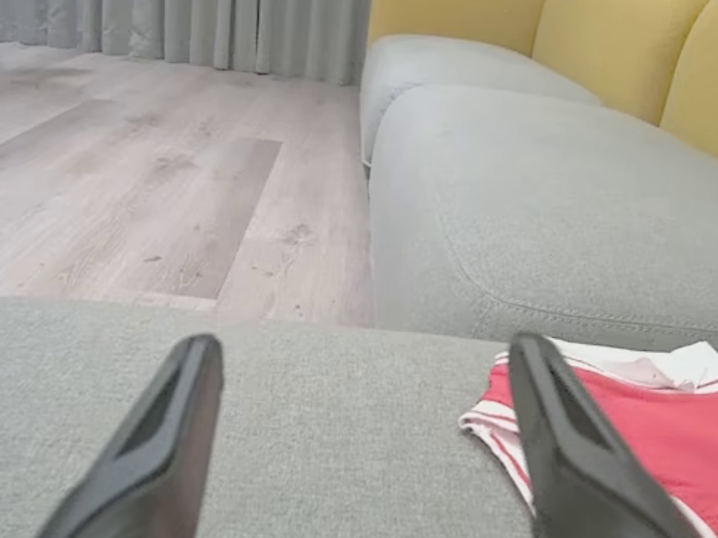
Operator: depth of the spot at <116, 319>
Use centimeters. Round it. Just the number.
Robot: 41
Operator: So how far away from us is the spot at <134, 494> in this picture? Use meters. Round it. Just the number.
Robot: 0.07
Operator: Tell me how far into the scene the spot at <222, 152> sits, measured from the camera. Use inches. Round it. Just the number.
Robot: 86
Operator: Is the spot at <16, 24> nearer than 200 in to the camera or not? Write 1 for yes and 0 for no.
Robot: 1
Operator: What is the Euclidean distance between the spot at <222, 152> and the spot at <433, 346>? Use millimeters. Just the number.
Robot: 1867
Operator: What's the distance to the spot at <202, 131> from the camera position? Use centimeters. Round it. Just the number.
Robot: 240
